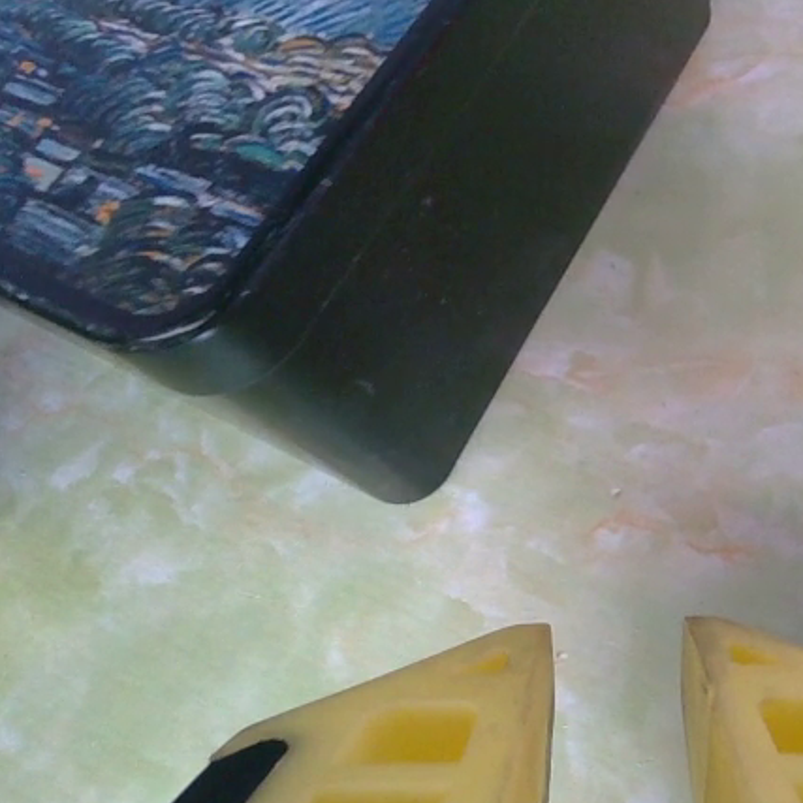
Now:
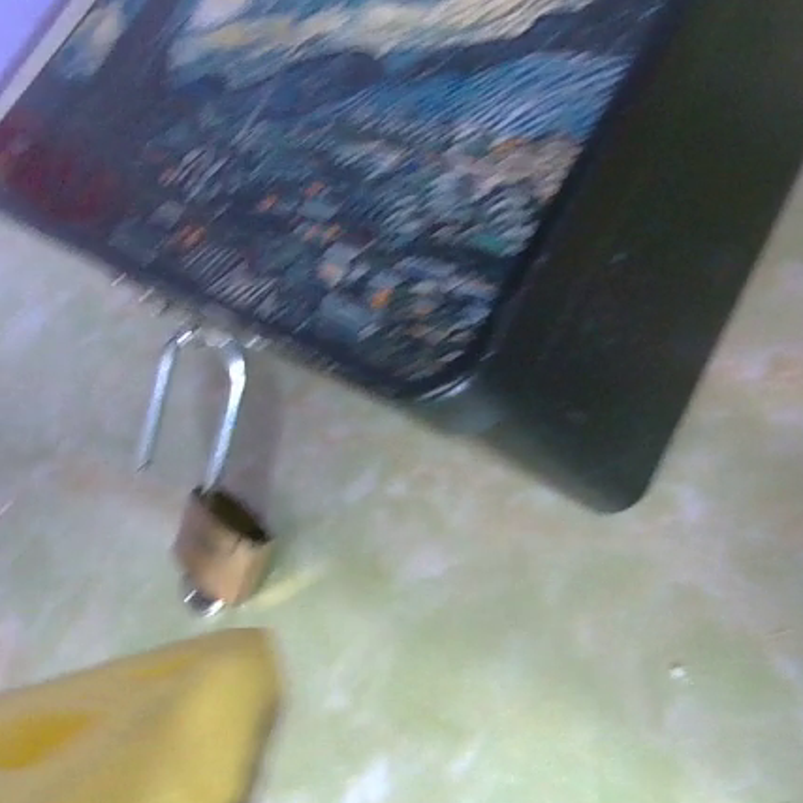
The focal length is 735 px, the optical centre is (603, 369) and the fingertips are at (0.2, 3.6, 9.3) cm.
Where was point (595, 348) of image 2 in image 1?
[392, 303]
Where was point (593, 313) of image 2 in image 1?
[391, 260]
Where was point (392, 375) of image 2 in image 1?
[111, 307]
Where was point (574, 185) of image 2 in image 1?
[372, 101]
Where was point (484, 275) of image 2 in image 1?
[249, 195]
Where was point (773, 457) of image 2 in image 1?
[567, 463]
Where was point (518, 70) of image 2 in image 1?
out of view
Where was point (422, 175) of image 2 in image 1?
[181, 67]
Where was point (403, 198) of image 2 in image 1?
[152, 91]
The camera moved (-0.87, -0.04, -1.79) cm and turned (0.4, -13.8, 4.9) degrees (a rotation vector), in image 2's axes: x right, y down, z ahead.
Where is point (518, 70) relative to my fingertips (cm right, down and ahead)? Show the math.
In image 1: out of view, so can't triangulate
Estimated depth ≈ 14.5 cm
Right of the camera = (x - centre x) · depth / focal length = (518 - 603) · 14.5 / 735 = -1.7 cm
Down from the camera = (y - centre y) · depth / focal length = (70 - 369) · 14.5 / 735 = -5.9 cm
From the fingertips = (right, down, depth) - fingertips = (-1.7, -5.9, 14.5) - (0.2, 3.6, 9.3) = (-1.9, -9.5, 5.2) cm
Is that point where the fingertips would close? no
